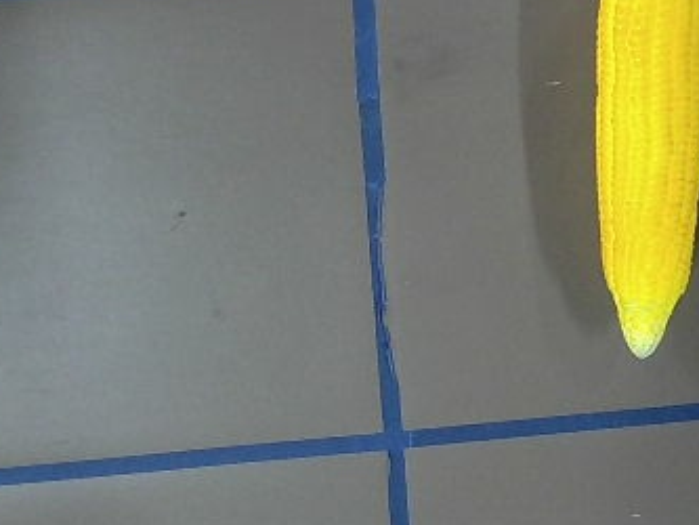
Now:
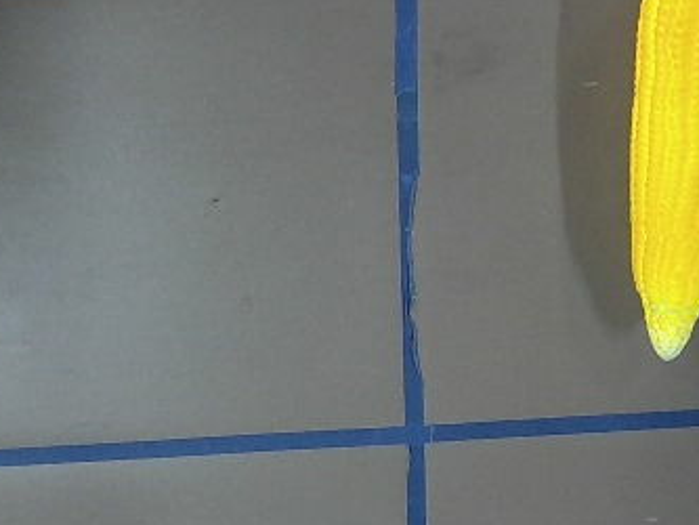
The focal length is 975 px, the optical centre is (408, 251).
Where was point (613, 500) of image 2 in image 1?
[597, 499]
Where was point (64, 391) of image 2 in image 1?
[40, 410]
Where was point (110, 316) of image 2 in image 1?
[82, 333]
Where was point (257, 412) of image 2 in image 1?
[234, 424]
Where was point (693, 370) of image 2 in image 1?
[670, 366]
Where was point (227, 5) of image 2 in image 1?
[184, 18]
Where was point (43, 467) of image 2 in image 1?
[23, 486]
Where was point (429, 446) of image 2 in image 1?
[408, 451]
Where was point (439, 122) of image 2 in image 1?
[403, 128]
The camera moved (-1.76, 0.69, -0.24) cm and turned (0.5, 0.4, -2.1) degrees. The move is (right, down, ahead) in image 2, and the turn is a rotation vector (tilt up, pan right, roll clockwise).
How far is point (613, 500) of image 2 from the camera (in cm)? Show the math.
Match in image 1: (597, 499)
Lens distortion: small
Without the rotation = (597, 499) rotated by (-0.5, -0.4, 2.1) degrees = (581, 514)
Shift in x = 581 - 613 = -32 px
Pixels from centre = 581 - 408 = 173 px
Depth = (focal length * move right - pixels from centre * move ahead) / shift = (975 * (-1.76) - 173 * (-0.24)) / (-32) = (-1716 - (-41.52)) / (-32) = -1674.48 / (-32) = 52.3 cm
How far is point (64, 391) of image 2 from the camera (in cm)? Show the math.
Match in image 1: (40, 410)
Lens distortion: small
Without the rotation = (40, 410) rotated by (-0.5, -0.4, 2.1) degrees = (26, 405)
Shift in x = 26 - 64 = -38 px
Pixels from centre = 26 - 408 = -382 px
Depth = (focal length * move right - pixels from centre * move ahead) / shift = (975 * (-1.76) - (-382) * (-0.24)) / (-38) = (-1716 - 91.68) / (-38) = -1807.68 / (-38) = 47.6 cm
